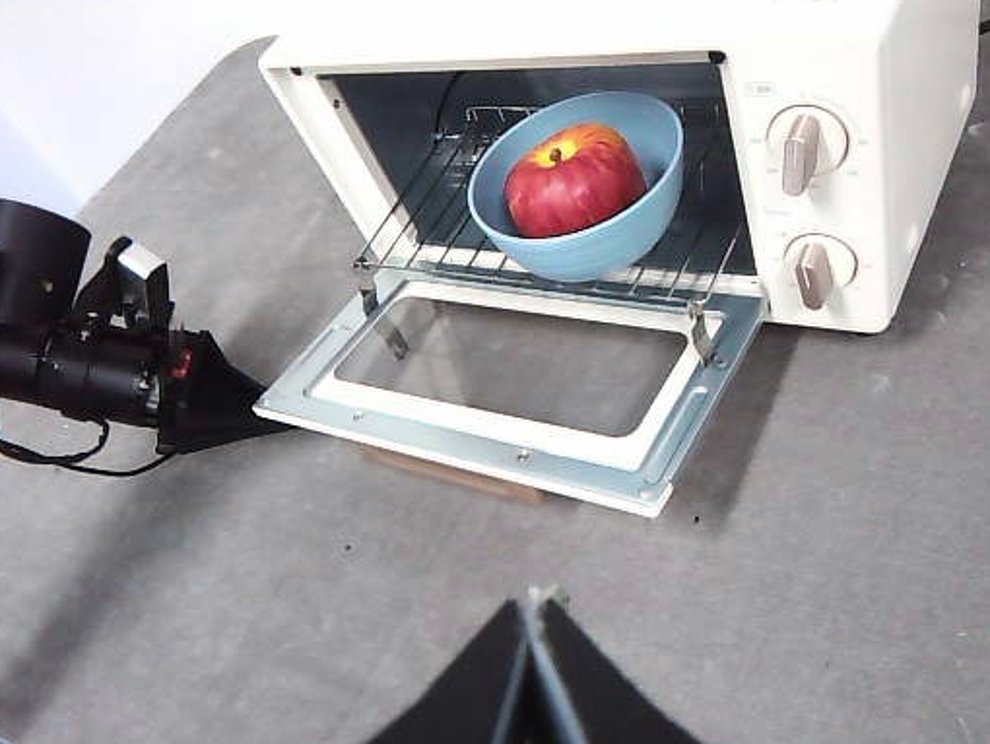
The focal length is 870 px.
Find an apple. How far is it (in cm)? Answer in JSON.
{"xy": [577, 177], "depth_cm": 44.5}
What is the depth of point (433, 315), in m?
0.653
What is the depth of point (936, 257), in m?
0.528
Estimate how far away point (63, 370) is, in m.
0.527
